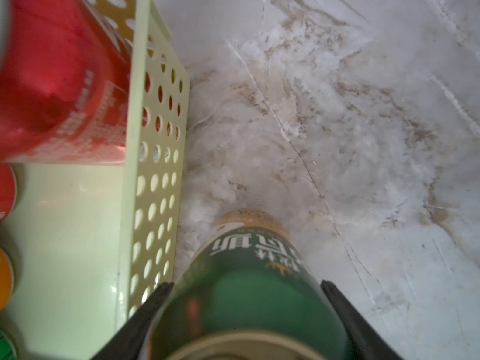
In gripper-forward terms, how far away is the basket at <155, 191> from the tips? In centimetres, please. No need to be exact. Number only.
3

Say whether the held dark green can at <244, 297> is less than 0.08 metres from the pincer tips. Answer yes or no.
Yes.

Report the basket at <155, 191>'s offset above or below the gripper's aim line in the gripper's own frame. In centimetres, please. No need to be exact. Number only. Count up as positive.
3

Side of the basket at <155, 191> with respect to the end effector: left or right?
left

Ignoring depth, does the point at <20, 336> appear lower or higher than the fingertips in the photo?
Lower.

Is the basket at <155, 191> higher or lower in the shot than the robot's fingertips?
Higher.

